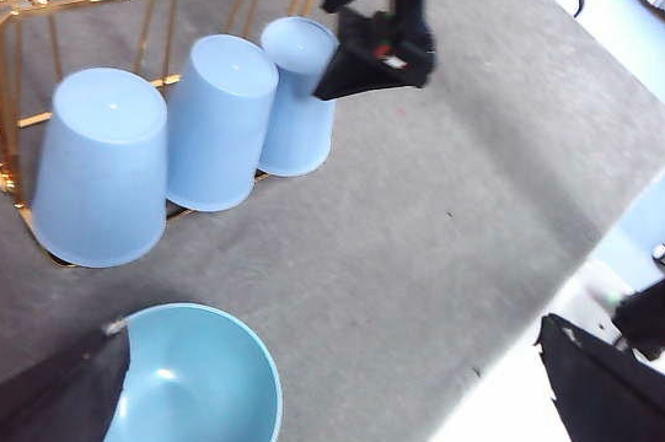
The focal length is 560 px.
sideways move to the cup at (98, 203):
Left: 14 cm.
the bowl at (194, 427) side-to-side offset from the fingertips:
Left: 9 cm.
fingers to the cup at (98, 203) forward along the gripper's pointing direction:
19 cm.
